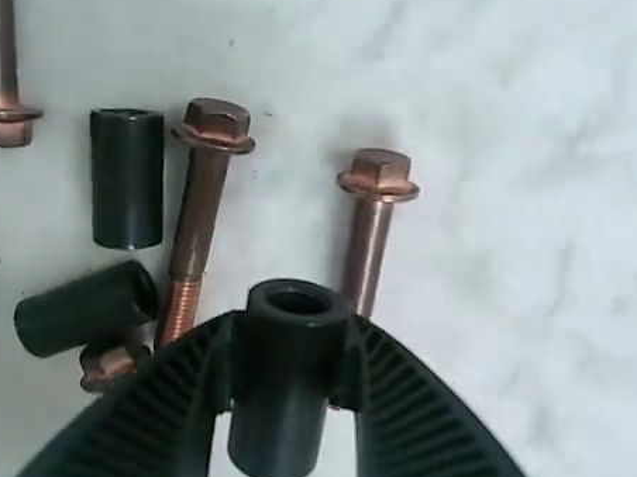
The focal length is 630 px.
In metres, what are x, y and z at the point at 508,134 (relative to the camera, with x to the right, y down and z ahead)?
(0.046, -0.025, 0.155)

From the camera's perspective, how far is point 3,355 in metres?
0.181

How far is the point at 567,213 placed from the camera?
0.161m

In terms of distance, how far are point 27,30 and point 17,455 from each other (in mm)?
125

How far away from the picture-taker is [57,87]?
0.508ft

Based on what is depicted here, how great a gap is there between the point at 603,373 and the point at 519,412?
25 mm

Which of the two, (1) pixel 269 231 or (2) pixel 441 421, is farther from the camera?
(1) pixel 269 231

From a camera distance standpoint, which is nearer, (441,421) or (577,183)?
(441,421)

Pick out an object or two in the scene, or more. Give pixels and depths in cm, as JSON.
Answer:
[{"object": "black sleeve", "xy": [285, 412], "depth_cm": 12.1}]

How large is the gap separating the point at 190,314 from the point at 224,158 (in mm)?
45

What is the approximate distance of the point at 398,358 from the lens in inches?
4.48

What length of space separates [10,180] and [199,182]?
0.175 feet

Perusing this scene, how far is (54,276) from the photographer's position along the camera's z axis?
0.565 feet

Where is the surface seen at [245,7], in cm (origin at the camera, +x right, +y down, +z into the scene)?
(-1.7, -5.4, 14.6)

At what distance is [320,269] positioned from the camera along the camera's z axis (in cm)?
16.8

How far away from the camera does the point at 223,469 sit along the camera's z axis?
19.1cm

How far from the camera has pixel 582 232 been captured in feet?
0.534
